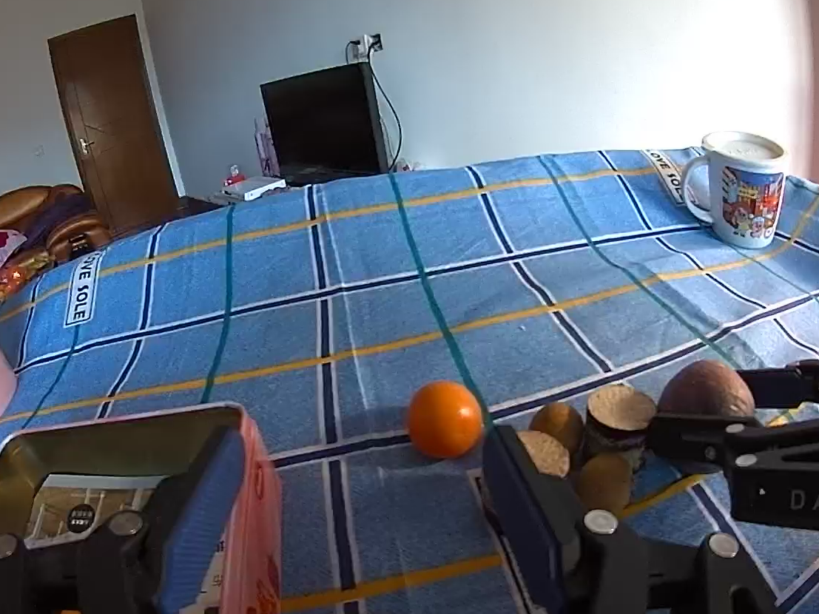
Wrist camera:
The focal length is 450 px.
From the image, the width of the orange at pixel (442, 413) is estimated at 3 centimeters.
